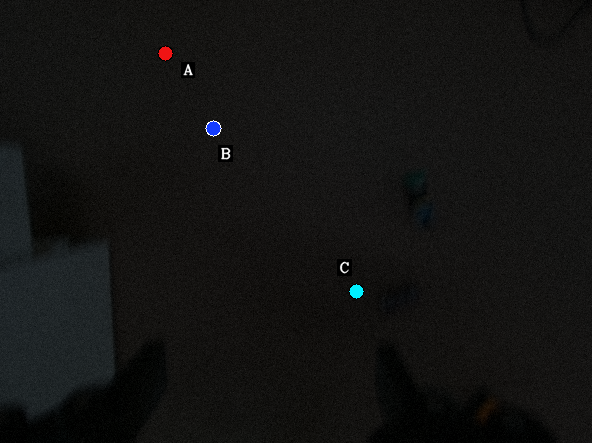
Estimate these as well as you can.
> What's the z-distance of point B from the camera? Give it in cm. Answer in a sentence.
In this image, the depth of point B is roughly 57.0cm.
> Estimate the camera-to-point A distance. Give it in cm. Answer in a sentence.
Point A lies at roughly 56.3cm from the camera.
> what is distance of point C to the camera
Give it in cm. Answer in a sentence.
Looking through the camera, point C is about 57.8cm away.
